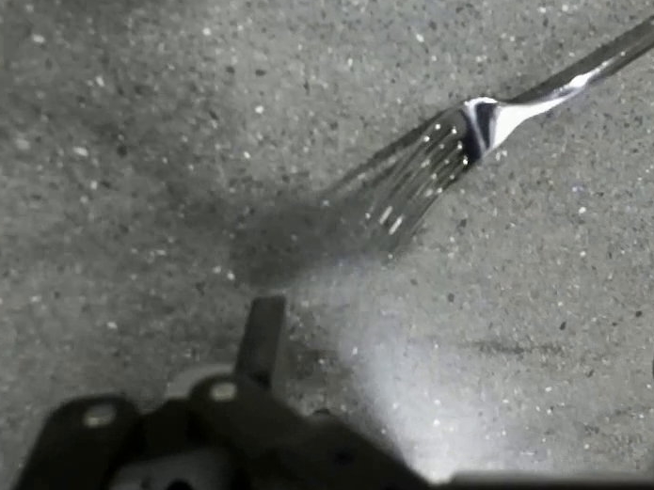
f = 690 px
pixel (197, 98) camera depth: 19.9 centimetres
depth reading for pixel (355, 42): 20.4 centimetres
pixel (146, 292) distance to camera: 22.9 centimetres
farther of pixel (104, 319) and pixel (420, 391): pixel (420, 391)
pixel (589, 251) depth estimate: 28.0 centimetres
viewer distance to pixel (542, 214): 26.2 centimetres
